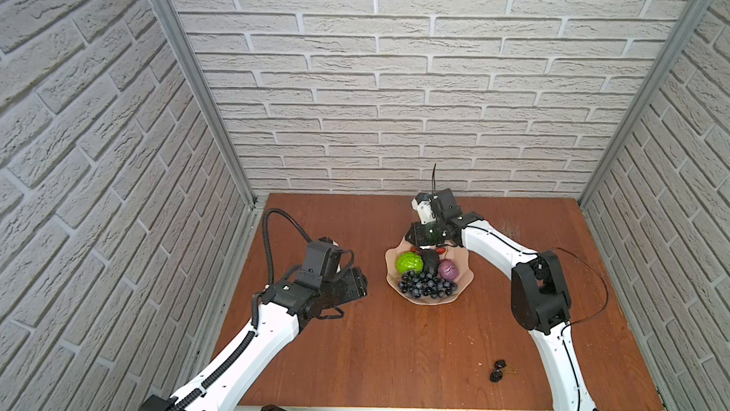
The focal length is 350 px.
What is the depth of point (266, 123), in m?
1.05
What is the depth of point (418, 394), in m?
0.84
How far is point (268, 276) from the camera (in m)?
0.64
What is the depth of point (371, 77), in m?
0.94
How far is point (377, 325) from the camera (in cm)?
94.2
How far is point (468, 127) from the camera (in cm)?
107.2
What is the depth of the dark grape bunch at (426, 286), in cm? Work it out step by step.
Physical size ~ 16.1 cm
Endpoints: (397, 282), (456, 290)
Size in the image = sqrt((456 - 397)**2 + (290 - 282)**2) = 60 px
Distance = focal length * physical size / size in the image = 350 * 16.1 / 60 = 93.9 cm
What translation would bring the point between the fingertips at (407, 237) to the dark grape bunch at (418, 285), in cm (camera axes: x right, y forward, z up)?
2.6, -12.6, -12.3
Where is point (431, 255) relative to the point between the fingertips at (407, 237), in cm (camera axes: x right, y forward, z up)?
6.9, -1.5, -5.3
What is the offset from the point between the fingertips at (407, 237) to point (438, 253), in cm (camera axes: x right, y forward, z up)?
9.2, -0.2, -4.8
